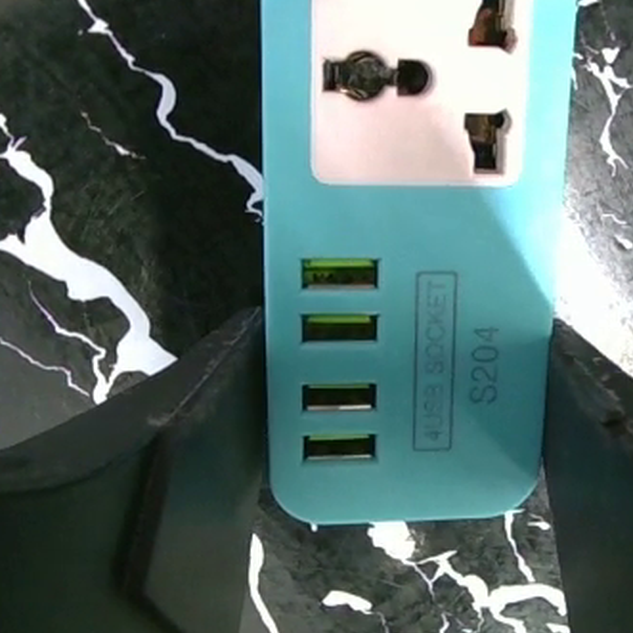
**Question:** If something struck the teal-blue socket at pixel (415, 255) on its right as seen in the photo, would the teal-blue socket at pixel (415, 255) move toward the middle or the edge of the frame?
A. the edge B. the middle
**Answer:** B

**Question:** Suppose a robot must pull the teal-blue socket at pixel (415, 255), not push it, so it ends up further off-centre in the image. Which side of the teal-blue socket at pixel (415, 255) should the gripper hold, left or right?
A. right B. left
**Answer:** A

